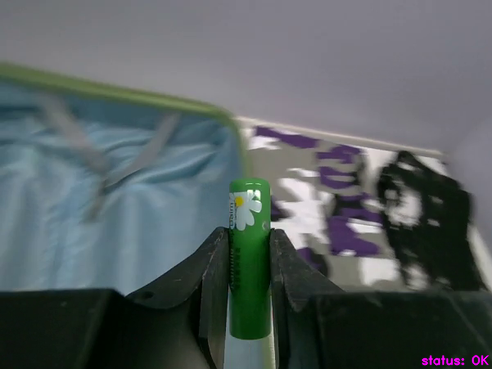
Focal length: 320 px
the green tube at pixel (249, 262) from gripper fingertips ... 0.02m
